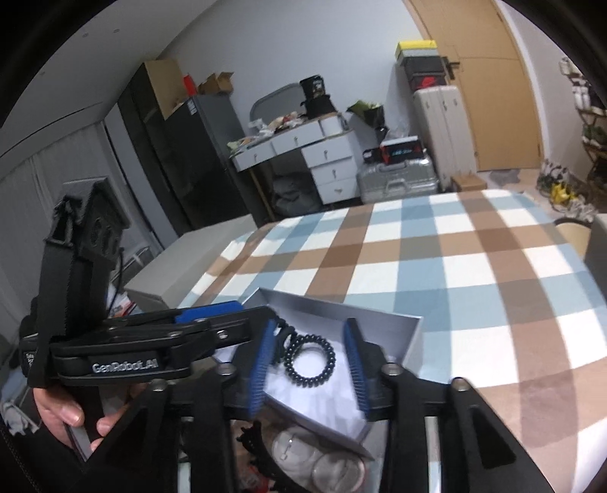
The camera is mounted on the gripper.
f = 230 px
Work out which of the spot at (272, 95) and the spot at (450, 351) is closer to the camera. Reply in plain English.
Measured from the camera, the closer of the spot at (272, 95) and the spot at (450, 351) is the spot at (450, 351).
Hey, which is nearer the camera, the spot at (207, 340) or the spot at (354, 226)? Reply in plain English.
Looking at the spot at (207, 340) and the spot at (354, 226), what sits nearer the lens is the spot at (207, 340).
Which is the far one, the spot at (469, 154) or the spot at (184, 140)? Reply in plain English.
Comparing how far the spot at (469, 154) and the spot at (184, 140) are from the camera, the farther is the spot at (184, 140).
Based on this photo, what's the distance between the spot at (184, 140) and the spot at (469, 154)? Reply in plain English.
The distance separating the spot at (184, 140) and the spot at (469, 154) is roughly 229.8 cm.
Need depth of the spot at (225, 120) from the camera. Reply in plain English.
The estimated depth of the spot at (225, 120) from the camera is 178.4 cm.
